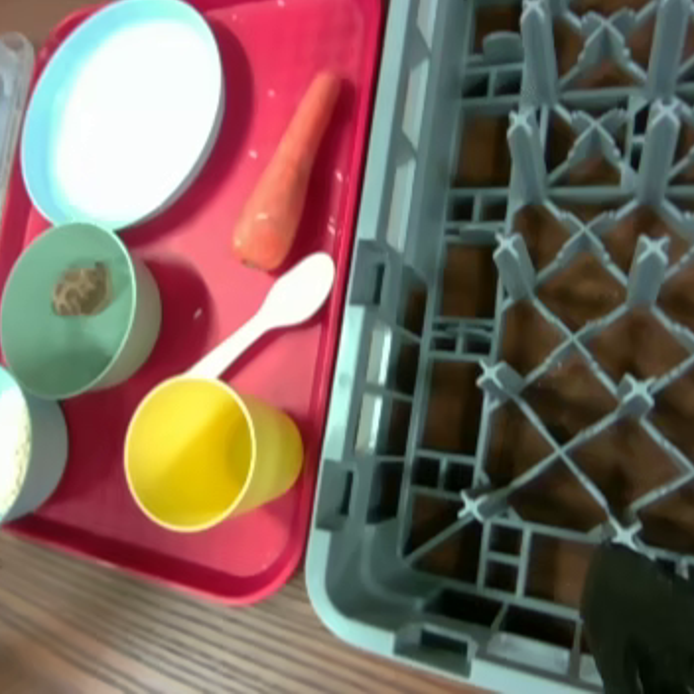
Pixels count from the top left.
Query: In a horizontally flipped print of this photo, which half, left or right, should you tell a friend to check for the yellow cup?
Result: right
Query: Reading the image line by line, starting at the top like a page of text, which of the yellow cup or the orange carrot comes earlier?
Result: the orange carrot
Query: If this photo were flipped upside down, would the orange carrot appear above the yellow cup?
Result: no
